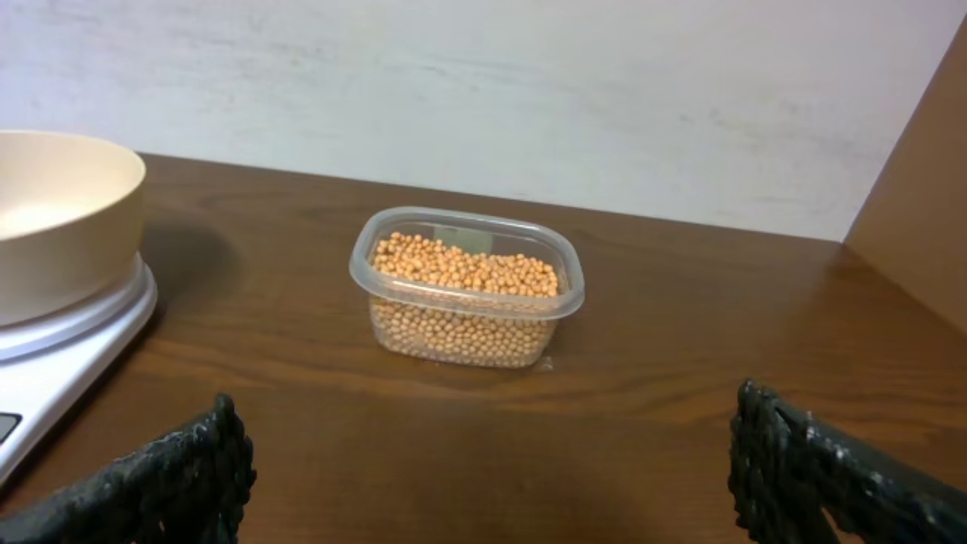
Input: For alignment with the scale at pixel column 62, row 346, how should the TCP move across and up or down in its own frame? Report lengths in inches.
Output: 9.6 in to the left; 3.4 in down
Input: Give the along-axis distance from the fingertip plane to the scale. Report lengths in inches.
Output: 6.5 in
